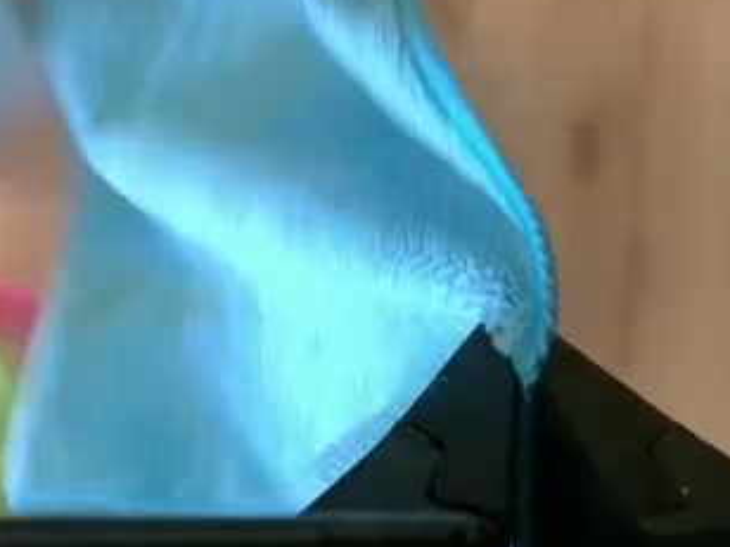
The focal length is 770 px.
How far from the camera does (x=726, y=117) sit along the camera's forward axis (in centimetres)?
37.0

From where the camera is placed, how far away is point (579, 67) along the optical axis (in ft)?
1.243

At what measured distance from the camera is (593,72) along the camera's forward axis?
37.8 cm

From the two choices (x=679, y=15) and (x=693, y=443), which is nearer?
(x=693, y=443)

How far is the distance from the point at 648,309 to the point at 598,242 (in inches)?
1.59

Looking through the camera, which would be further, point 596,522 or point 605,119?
point 605,119

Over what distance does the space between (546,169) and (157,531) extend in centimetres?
35.9

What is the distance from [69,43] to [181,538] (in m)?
0.388

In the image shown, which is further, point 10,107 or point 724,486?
point 10,107

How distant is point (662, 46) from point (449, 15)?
0.367 feet

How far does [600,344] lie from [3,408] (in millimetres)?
270

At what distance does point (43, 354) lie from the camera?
361mm

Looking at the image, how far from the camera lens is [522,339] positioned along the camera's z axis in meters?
0.098

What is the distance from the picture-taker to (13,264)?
0.389 metres

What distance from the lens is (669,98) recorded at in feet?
1.226

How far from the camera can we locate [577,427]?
2.90 inches

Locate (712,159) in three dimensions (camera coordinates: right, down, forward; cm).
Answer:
(17.6, -5.7, 36.9)

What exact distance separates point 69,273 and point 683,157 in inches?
11.85

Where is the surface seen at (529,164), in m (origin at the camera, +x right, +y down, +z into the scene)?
(0.083, -0.055, 0.376)

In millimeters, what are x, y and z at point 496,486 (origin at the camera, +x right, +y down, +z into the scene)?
(11, 17, 63)

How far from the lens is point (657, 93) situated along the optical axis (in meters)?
0.375
